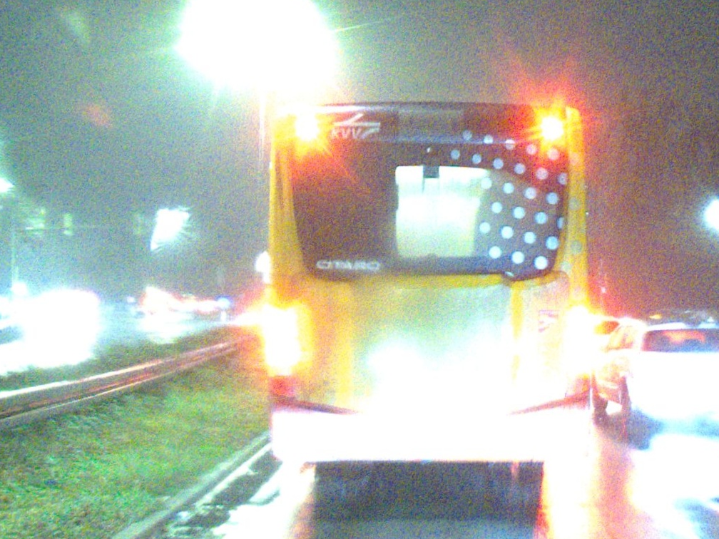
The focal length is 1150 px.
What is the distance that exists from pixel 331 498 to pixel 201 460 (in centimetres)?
210

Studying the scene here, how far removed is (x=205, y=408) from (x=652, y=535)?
9.41 m

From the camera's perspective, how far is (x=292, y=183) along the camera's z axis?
885cm

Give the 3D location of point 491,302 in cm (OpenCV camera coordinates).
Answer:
(100, 24, 872)

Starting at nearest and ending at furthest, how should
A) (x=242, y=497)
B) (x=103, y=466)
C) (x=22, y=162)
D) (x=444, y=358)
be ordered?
(x=444, y=358), (x=242, y=497), (x=103, y=466), (x=22, y=162)

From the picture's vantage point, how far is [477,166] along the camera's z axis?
8765mm

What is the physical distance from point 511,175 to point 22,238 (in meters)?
61.0

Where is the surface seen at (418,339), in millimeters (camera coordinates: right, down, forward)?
(448, 506, 8733)

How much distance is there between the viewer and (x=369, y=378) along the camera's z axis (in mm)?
8744

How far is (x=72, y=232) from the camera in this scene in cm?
6664

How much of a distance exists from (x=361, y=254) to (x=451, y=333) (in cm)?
88

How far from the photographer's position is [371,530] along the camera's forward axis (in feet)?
27.5

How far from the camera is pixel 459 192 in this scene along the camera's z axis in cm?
877

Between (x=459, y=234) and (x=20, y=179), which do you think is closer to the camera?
(x=459, y=234)

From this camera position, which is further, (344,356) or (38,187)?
(38,187)

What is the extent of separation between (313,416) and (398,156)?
1.98m

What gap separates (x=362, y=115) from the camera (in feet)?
28.9

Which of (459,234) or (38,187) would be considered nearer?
(459,234)

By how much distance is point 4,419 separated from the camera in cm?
997

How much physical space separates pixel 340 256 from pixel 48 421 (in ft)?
13.4

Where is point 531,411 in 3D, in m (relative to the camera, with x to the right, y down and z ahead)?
(1.31, 1.03, 8.69)

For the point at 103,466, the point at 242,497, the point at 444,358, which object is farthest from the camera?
the point at 103,466

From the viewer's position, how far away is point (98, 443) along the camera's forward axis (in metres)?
11.4
